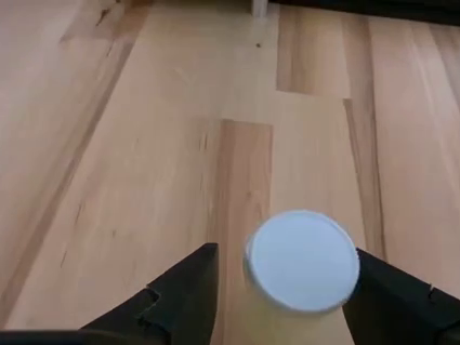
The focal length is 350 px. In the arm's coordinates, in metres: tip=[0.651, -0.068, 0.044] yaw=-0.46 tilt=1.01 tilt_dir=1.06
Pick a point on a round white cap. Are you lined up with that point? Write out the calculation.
Round white cap: pixel (302, 261)
Where the gripper would land, going straight down: (284, 256)
Offset right in the image ≈ 0.000 m
Offset up in the image ≈ -0.013 m
Image right, in the arm's axes = (cos(yaw), sin(yaw)) = (cos(-0.46), sin(-0.46)) = (0.896, -0.444)
Image up, in the arm's axes = (-sin(yaw), cos(yaw)) = (0.444, 0.896)
Move = offset right × image right + offset up × image up = 0.000 × (0.896, -0.444) + (-0.013) × (0.444, 0.896) = (-0.006, -0.012) m
Target = tip + move = (0.651, -0.068) + (-0.006, -0.012) = (0.645, -0.080) m
Distance to move = √((-0.006)² + (-0.012)²) = 0.013 m
Lined up (within 0.02 m)? 0.013 < 0.02, so yes
